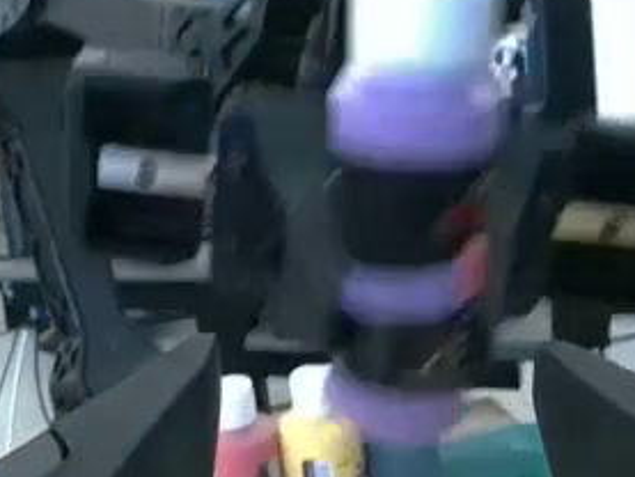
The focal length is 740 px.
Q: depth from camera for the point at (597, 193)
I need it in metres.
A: roughly 0.217 meters
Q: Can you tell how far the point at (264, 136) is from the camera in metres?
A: roughly 0.195 meters
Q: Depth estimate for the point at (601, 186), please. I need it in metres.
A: roughly 0.216 meters
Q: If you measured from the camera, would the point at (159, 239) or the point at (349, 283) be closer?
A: the point at (349, 283)
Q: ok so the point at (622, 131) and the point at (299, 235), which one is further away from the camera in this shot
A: the point at (622, 131)
